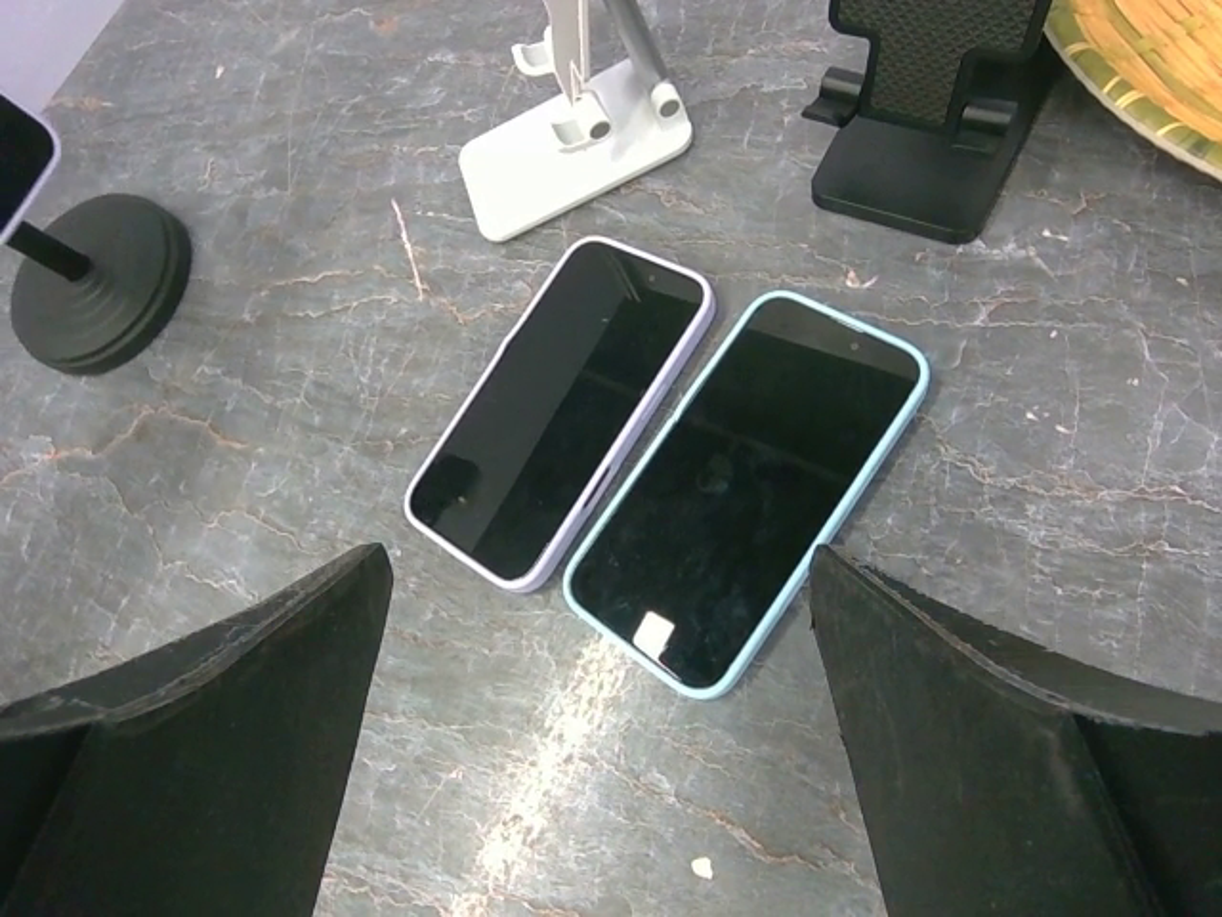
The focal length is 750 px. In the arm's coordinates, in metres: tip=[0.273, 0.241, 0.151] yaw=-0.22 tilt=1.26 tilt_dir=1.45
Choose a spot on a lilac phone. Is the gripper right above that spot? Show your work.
Lilac phone: at (524, 463)
Going straight down, the gripper lands at: (711, 647)
Gap right in the image ≈ -0.072 m
Gap up in the image ≈ 0.077 m
Image right, in the arm's axes = (cos(yaw), sin(yaw)) = (cos(-0.22), sin(-0.22)) = (0.976, -0.218)
Image up, in the arm's axes = (-sin(yaw), cos(yaw)) = (0.218, 0.976)
Move = gap right · image right + gap up · image up = -0.072 · (0.976, -0.218) + 0.077 · (0.218, 0.976) = (-0.053, 0.091) m
New position = tip + move = (0.273, 0.241) + (-0.053, 0.091) = (0.220, 0.332) m
Distance to move = √((-0.053)² + 0.091²) = 0.105 m
Lined up (within 0.02 m)? 0.105 ≥ 0.02, so no
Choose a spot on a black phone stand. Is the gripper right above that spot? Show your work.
Black phone stand: at (936, 119)
Going straight down, the gripper lands at: (711, 647)
Gap right in the image ≈ 0.098 m
Gap up in the image ≈ 0.172 m
Image right, in the arm's axes = (cos(yaw), sin(yaw)) = (cos(-0.22), sin(-0.22)) = (0.976, -0.218)
Image up, in the arm's axes = (-sin(yaw), cos(yaw)) = (0.218, 0.976)
Move = gap right · image right + gap up · image up = 0.098 · (0.976, -0.218) + 0.172 · (0.218, 0.976) = (0.133, 0.147) m
New position = tip + move = (0.273, 0.241) + (0.133, 0.147) = (0.406, 0.388) m
Distance to move = √(0.133² + 0.147²) = 0.198 m
Lined up (within 0.02 m)? 0.198 ≥ 0.02, so no
